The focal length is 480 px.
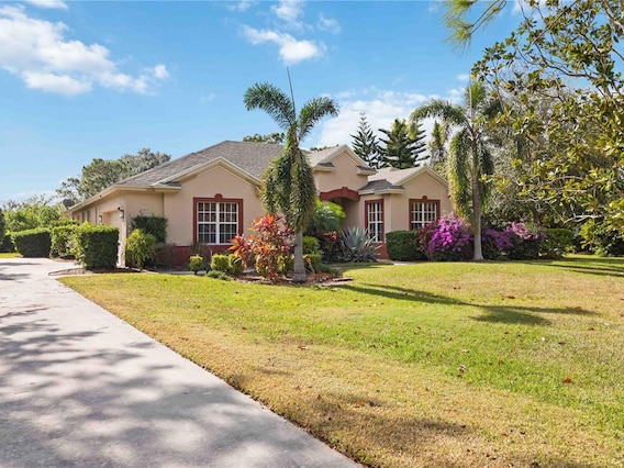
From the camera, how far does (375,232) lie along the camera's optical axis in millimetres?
24024

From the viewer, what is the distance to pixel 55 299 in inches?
405

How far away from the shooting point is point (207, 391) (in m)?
4.41

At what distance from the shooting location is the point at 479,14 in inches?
233

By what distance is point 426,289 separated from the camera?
12392 millimetres

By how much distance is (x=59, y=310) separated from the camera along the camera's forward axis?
890 centimetres

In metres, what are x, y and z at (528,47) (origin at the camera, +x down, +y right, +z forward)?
(-3.01, 3.51, 7.82)

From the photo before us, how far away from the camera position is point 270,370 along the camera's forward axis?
494 cm

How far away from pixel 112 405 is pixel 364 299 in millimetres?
7183

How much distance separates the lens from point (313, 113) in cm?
1428

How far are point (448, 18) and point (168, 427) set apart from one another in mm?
5531

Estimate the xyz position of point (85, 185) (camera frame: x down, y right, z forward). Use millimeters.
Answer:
(-6965, -32328, 68950)

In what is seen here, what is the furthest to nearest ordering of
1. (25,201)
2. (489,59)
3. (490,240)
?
(25,201)
(490,240)
(489,59)

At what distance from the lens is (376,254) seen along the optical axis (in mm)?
21290

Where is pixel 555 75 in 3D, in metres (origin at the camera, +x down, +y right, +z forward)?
(-2.97, 4.55, 9.02)

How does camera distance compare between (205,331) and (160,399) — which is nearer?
(160,399)

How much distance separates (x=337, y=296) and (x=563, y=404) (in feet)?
23.4

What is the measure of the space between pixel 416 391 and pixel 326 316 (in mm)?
4034

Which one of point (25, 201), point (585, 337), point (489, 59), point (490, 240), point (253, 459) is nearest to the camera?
point (253, 459)

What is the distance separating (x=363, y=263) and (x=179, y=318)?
12697 millimetres

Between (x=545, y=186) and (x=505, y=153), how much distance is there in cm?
2126

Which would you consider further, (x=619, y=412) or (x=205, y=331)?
(x=205, y=331)

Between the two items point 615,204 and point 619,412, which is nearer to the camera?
point 619,412
